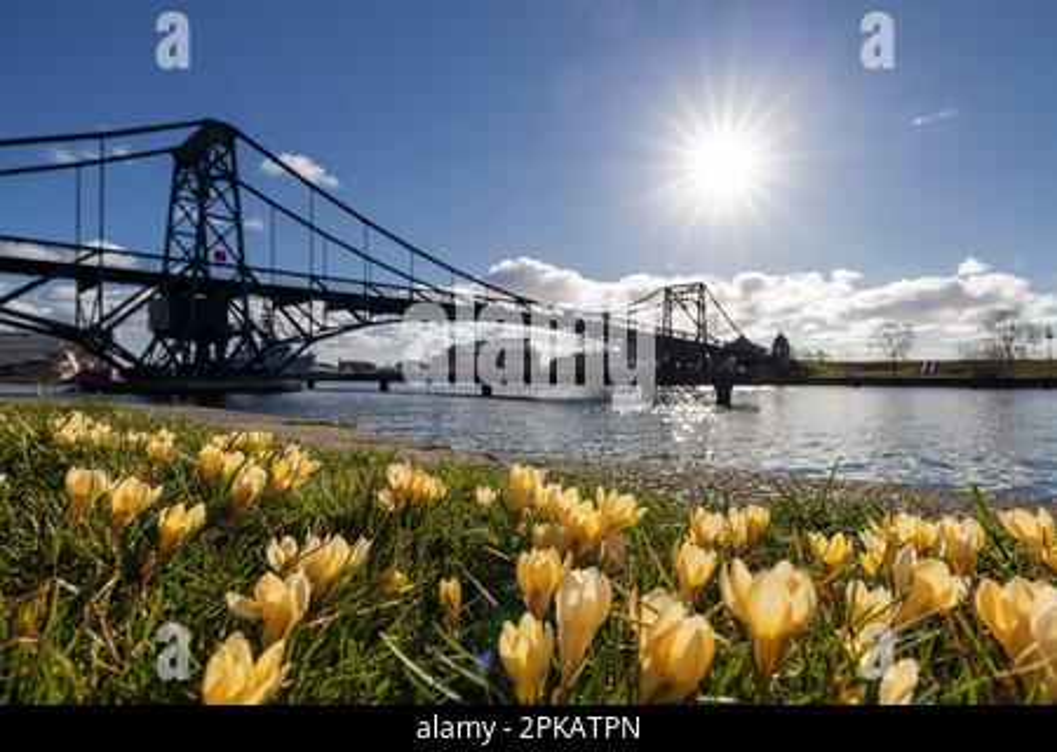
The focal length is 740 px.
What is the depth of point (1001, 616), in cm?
26.9
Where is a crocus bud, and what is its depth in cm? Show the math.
Location: (579, 616)
Edge pixels: (564, 687), (593, 567)
Span in the image = sqrt((593 - 564)^2 + (687 - 567)^2) = 123 px
True span: about 4.3 cm
Depth = focal length * true span / span in the image = 740 * 4.3 / 123 = 25.9 cm
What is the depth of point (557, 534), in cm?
36.2
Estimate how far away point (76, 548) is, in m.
0.373
